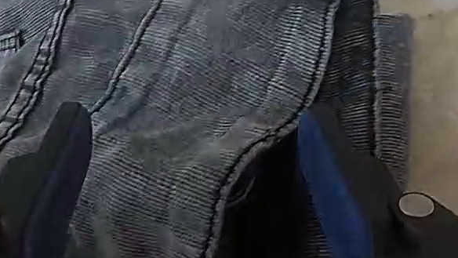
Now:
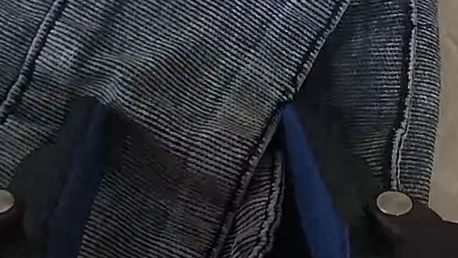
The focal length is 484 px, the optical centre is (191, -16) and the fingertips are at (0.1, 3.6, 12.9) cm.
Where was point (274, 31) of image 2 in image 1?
[259, 114]
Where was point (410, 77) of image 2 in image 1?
[377, 134]
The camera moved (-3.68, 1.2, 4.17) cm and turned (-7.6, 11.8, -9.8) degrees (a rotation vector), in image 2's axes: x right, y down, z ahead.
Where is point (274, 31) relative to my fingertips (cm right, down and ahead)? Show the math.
Match in image 1: (259, 114)
Lens distortion: small
Without the rotation = (259, 114) rotated by (7.6, -11.8, 9.8) degrees = (142, 48)
Disparity in x = 142 - 274 = -132 px
Pixels from centre = 142 - 191 = -49 px
Depth = (focal length · move right - pixels from centre · move ahead) / disparity = (484 · (-3.68) - (-49) · 4.17) / (-132) = (-1781.12 - (-204.33)) / (-132) = -1576.79 / (-132) = 11.9 cm
Right of the camera = (x - centre x) · depth / focal length = (274 - 191) · 11.9 / 484 = 2.0 cm
Down from the camera = (y - centre y) · depth / focal length = (31 - (-16)) · 11.9 / 484 = 1.2 cm
Offset = (right, down, depth) - fingertips = (2.0, 1.2, 11.9) - (0.1, 3.6, 12.9) = (1.9, -2.4, -1.0) cm
Between the fingers? no
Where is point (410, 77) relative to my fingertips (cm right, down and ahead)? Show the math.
Match in image 1: (377, 134)
Lens distortion: noticeable, but triangulation still works here
Without the rotation = (377, 134) rotated by (7.6, -11.8, 9.8) degrees = (246, 79)
Disparity in x = 246 - 410 = -164 px
Pixels from centre = 246 - 191 = 55 px
Depth = (focal length · move right - pixels from centre · move ahead) / disparity = (484 · (-3.68) - 55 · 4.17) / (-164) = (-1781.12 - 229.35) / (-164) = -2010.47 / (-164) = 12.3 cm
Right of the camera ≈ 6.1 cm
Down from the camera ≈ 2.6 cm
Offset = (right, down, depth) - fingertips = (6.1, 2.6, 12.3) - (0.1, 3.6, 12.9) = (6.0, -1.0, -0.6) cm
Between the fingers? no
